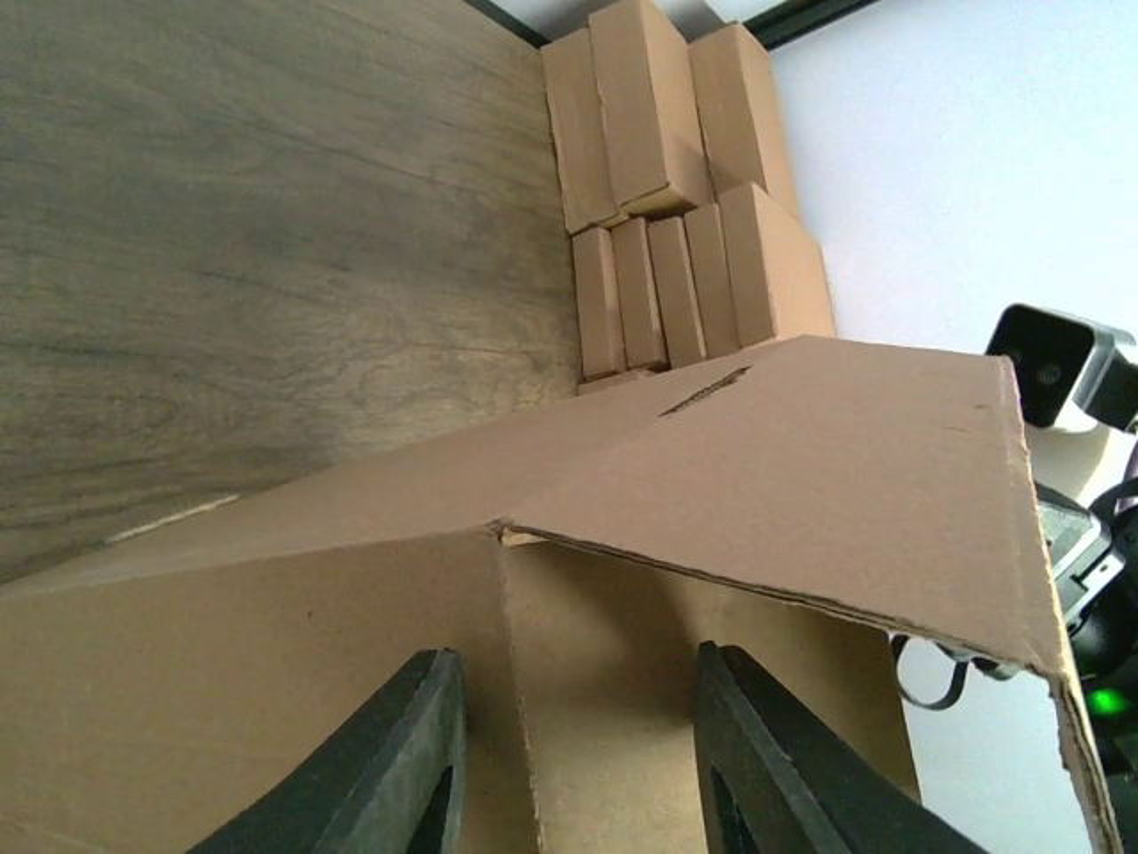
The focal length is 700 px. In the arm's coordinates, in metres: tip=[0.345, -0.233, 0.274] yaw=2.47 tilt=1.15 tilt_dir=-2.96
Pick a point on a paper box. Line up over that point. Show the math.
Paper box: at (184, 659)
Spot straight below the gripper: (580, 687)
Offset right in the picture ≈ -0.012 m
Offset up in the picture ≈ 0.004 m
Picture right, in the arm's axes = (cos(yaw), sin(yaw)) = (cos(2.47), sin(2.47)) = (-0.783, 0.622)
Picture up, in the arm's axes = (-sin(yaw), cos(yaw)) = (-0.622, -0.783)
Move = offset right · picture right + offset up · picture up = -0.012 · (-0.783, 0.622) + 0.004 · (-0.622, -0.783) = (0.007, -0.011) m
New position = tip + move = (0.345, -0.233) + (0.007, -0.011) = (0.352, -0.244) m
Length of the move = √(0.007² + (-0.011)²) = 0.013 m
Lined up before the move (within 0.02 m)? 0.013 < 0.02, so yes
